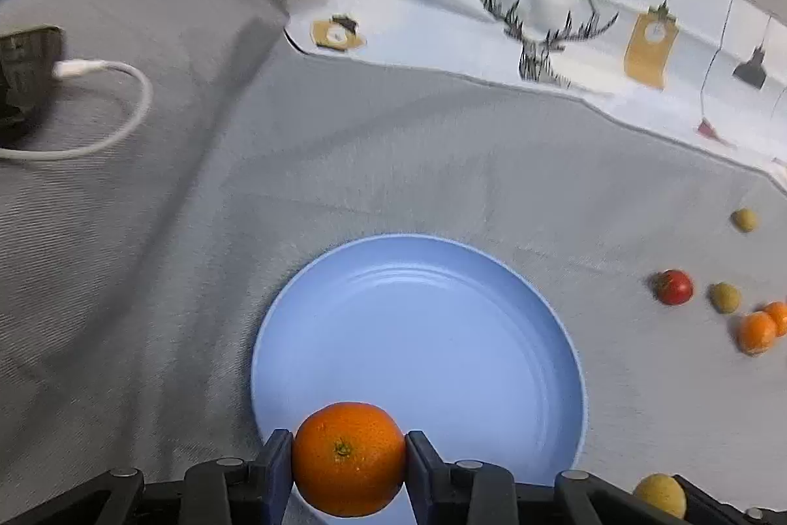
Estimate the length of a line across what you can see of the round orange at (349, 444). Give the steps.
True size ≈ 3.3 cm
Endpoints: (349, 402), (349, 516)
Size in the image = 516 − 402 = 114 px
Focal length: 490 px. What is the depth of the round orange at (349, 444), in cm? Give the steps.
Distance from the camera = focal length × true size / size in the image = 490 × 3.3 / 114 = 14.2 cm
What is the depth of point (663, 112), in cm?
46.3
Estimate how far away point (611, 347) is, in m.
0.319
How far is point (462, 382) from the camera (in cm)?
28.7
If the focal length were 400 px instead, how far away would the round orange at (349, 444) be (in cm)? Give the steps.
Distance from the camera = focal length × true size / size in the image = 400 × 3.3 / 114 = 11.6 cm
